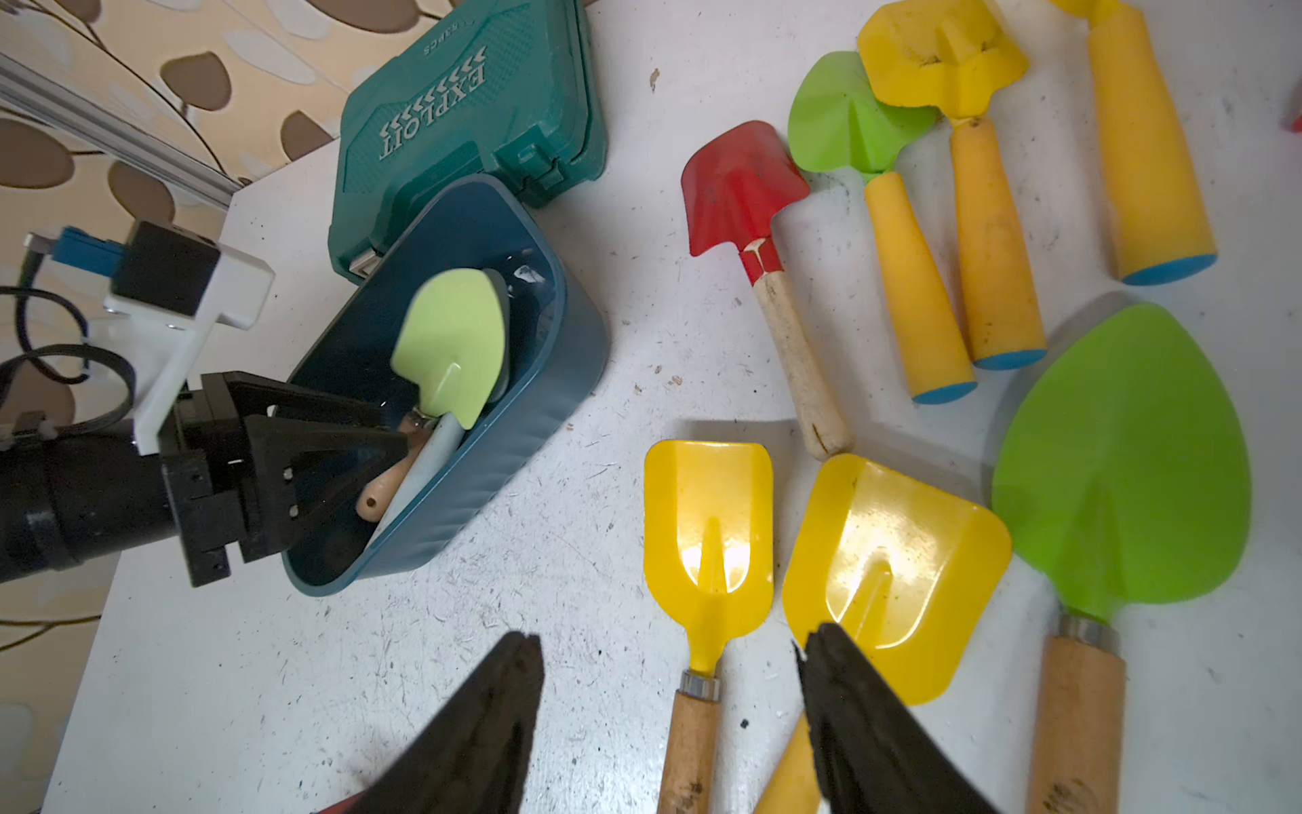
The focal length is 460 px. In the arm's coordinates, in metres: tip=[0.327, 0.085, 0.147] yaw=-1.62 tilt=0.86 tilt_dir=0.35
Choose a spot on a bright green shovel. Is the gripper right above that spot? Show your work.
Bright green shovel: at (1123, 490)
Spot straight below the gripper: (780, 604)
Gap right in the image ≈ 0.129 m
Gap up in the image ≈ 0.042 m
Image right, in the arm's axes = (cos(yaw), sin(yaw)) = (cos(-1.62), sin(-1.62)) = (-0.049, -0.999)
Image up, in the arm's axes = (-sin(yaw), cos(yaw)) = (0.999, -0.049)
Move = gap right * image right + gap up * image up = 0.129 * (-0.049, -0.999) + 0.042 * (0.999, -0.049) = (0.036, -0.131) m
Target = tip + move = (0.327, 0.085) + (0.036, -0.131) = (0.363, -0.046) m
Length of the move = sqrt(0.036^2 + (-0.131)^2) = 0.136 m
Lined up (within 0.02 m)? 0.136 >= 0.02, so no
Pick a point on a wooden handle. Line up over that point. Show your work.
Wooden handle: at (1082, 673)
Spot straight below the gripper: (780, 604)
Gap right in the image ≈ 0.101 m
Gap up in the image ≈ -0.016 m
Image right, in the arm's axes = (cos(yaw), sin(yaw)) = (cos(-1.62), sin(-1.62)) = (-0.049, -0.999)
Image up, in the arm's axes = (-sin(yaw), cos(yaw)) = (0.999, -0.049)
Move = gap right * image right + gap up * image up = 0.101 * (-0.049, -0.999) + (-0.016) * (0.999, -0.049) = (-0.021, -0.100) m
Target = tip + move = (0.327, 0.085) + (-0.021, -0.100) = (0.306, -0.015) m
Length of the move = sqrt((-0.021)^2 + (-0.100)^2) = 0.102 m
Already lined up (within 0.02 m)? 0.102 >= 0.02, so no
